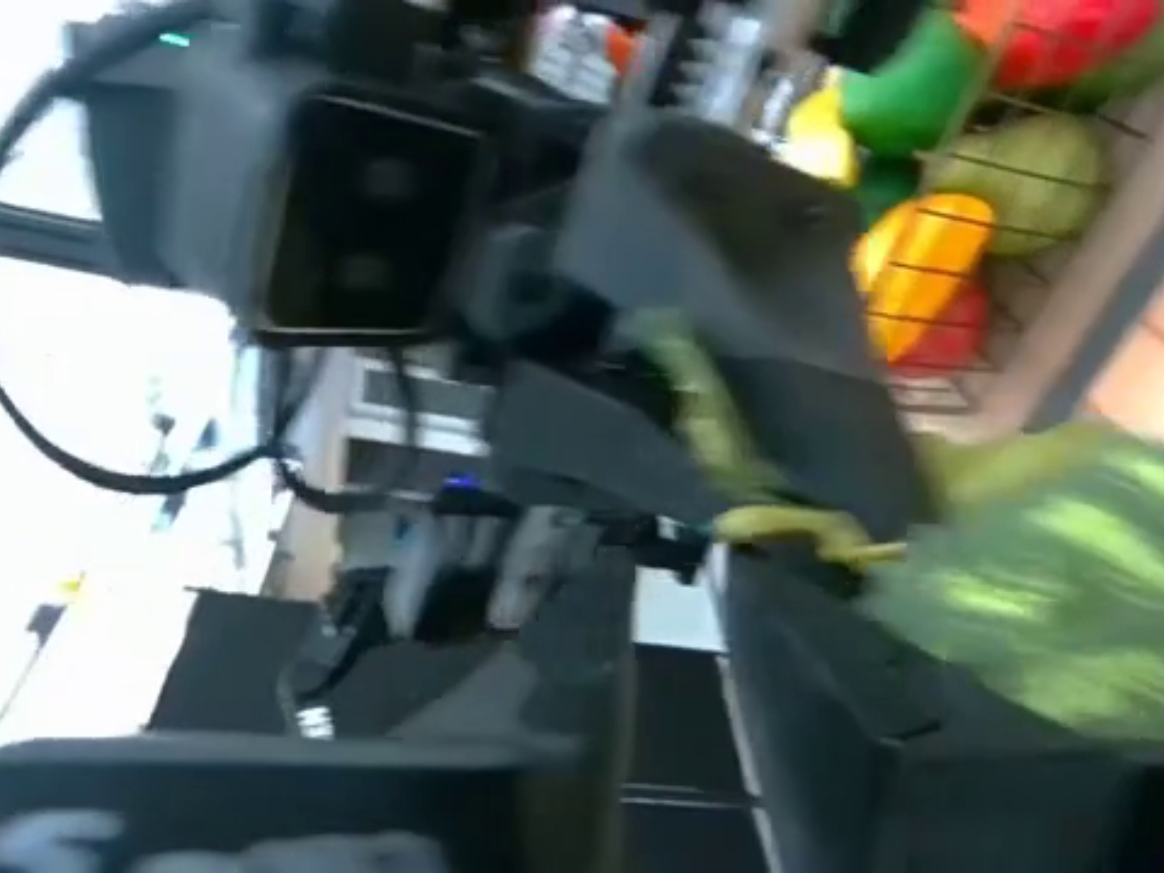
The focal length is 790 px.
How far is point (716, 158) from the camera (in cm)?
13.0
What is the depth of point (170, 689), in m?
1.99
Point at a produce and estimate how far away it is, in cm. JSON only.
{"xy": [1029, 166], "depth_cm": 39.9}
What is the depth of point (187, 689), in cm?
199.8
